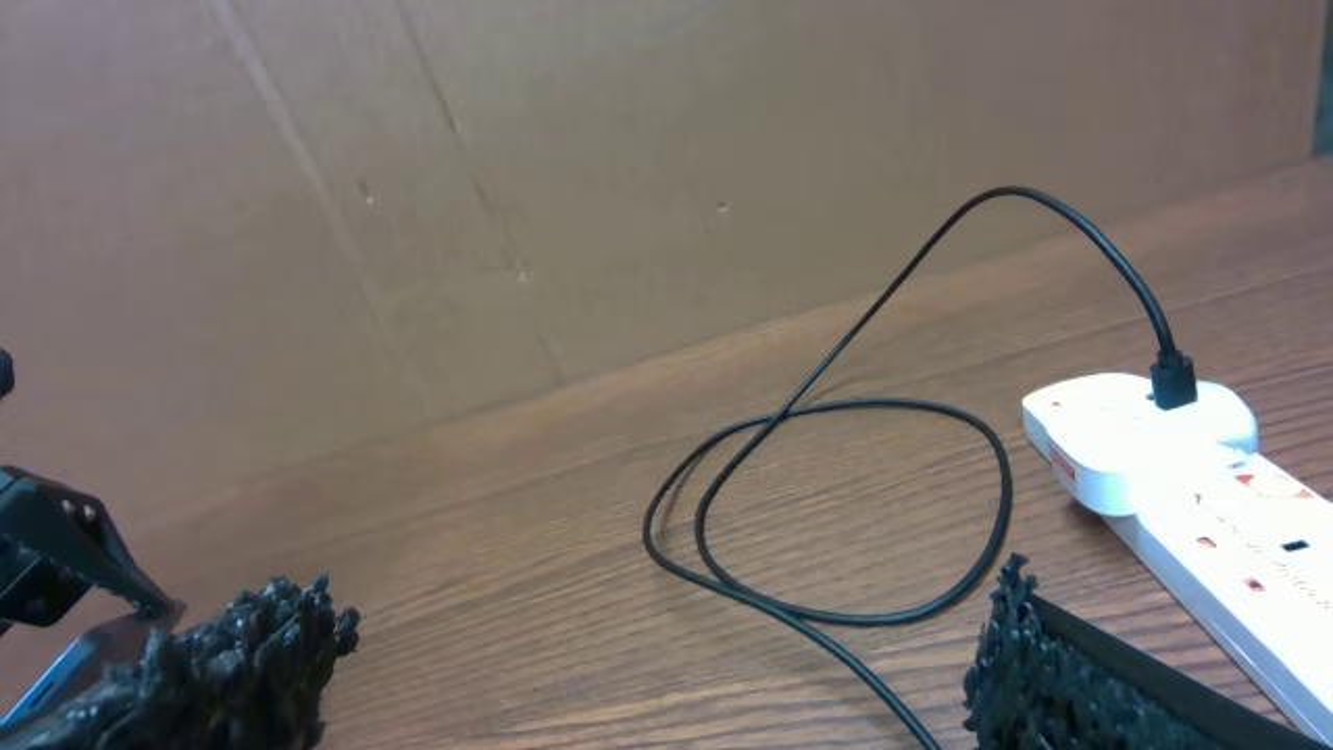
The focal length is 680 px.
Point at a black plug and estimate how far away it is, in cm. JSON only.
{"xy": [1173, 371], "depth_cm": 26.8}
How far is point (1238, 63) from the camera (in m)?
0.520
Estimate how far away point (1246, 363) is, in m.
0.358
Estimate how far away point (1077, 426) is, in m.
0.299
